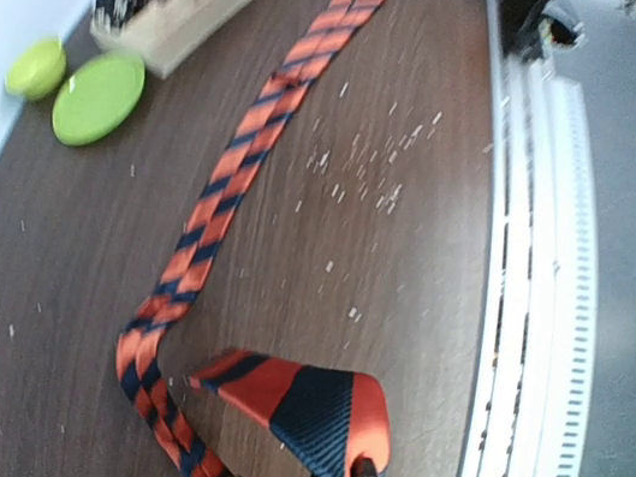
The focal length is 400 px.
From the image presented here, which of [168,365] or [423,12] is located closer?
[168,365]

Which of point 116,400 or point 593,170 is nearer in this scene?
point 116,400

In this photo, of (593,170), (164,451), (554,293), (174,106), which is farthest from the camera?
(174,106)

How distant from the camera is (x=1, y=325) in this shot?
40.0 cm

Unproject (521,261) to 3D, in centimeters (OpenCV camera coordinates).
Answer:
(20.9, 2.1, 38.2)

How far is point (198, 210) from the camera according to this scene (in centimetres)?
42.6

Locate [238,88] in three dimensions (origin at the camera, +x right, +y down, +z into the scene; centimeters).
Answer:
(-10.2, -19.1, 48.6)

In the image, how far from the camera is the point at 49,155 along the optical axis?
482 mm

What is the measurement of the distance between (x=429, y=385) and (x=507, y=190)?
8.92 inches

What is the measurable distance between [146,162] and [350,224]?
258mm

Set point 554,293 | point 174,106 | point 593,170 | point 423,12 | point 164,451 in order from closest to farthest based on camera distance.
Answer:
point 164,451 → point 554,293 → point 593,170 → point 174,106 → point 423,12

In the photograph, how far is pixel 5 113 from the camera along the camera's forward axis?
511 mm

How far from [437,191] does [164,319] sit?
1.026 feet

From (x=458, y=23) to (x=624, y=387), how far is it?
0.521m

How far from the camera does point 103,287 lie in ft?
1.331

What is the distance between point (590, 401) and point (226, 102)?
0.537 meters

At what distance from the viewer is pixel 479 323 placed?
36.4cm

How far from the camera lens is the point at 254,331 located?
14.91 inches

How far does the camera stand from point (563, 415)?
0.322 m

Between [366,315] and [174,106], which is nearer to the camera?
[366,315]

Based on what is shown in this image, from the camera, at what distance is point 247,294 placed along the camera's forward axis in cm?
39.2

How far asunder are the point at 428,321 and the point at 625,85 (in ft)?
1.586

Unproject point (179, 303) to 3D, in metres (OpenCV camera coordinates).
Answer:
(-0.141, 0.064, 0.392)
